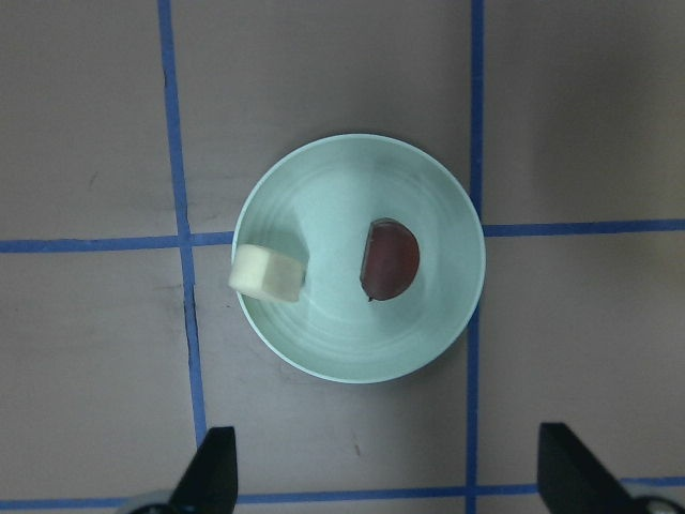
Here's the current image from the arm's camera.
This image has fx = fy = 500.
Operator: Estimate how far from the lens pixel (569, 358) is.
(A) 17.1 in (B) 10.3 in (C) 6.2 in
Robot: A
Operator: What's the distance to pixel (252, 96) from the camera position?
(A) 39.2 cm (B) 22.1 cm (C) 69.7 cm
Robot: A
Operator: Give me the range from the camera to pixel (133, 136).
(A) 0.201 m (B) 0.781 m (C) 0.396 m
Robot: C
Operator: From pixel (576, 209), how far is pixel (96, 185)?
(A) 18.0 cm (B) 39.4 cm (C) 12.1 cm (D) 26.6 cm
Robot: B
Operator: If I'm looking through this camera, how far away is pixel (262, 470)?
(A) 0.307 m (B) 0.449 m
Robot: B
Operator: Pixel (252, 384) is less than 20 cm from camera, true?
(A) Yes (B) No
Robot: B
